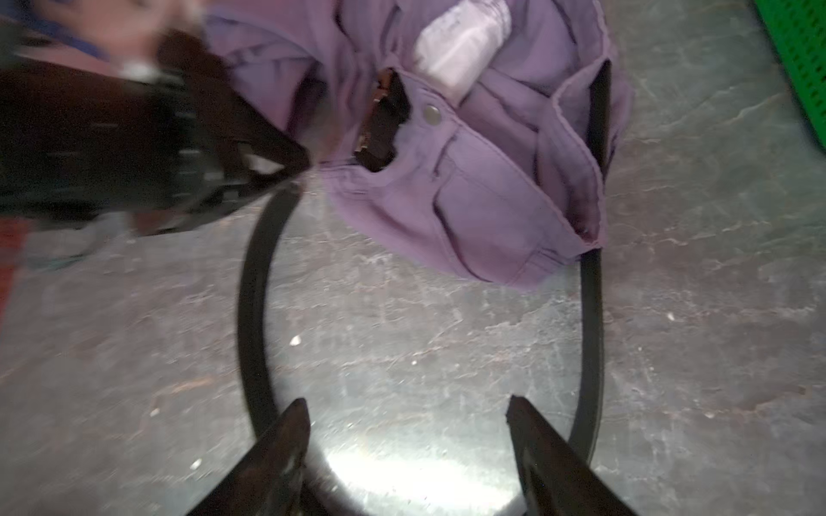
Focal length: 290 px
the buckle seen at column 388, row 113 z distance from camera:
27.3 centimetres
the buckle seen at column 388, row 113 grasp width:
3.2 centimetres
